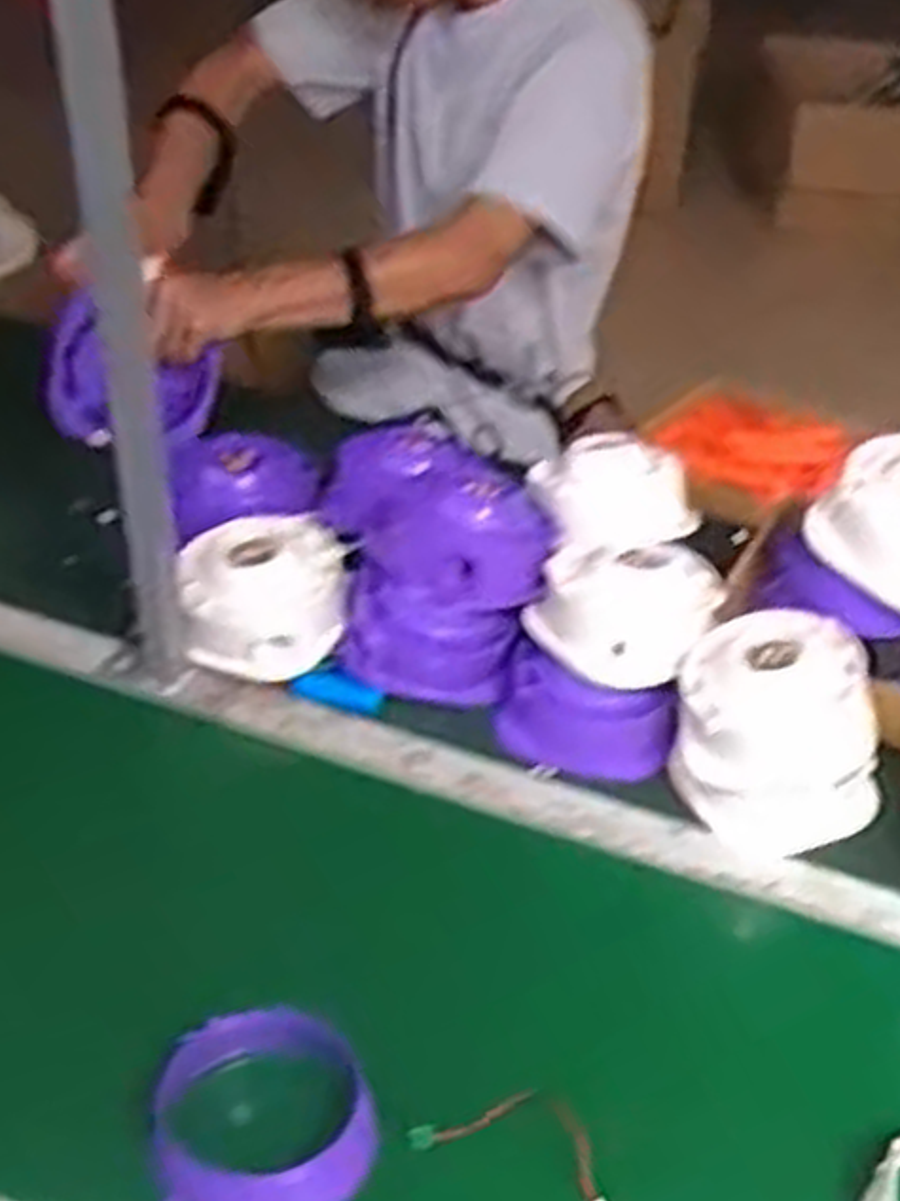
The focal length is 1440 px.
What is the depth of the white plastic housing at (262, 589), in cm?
112.5
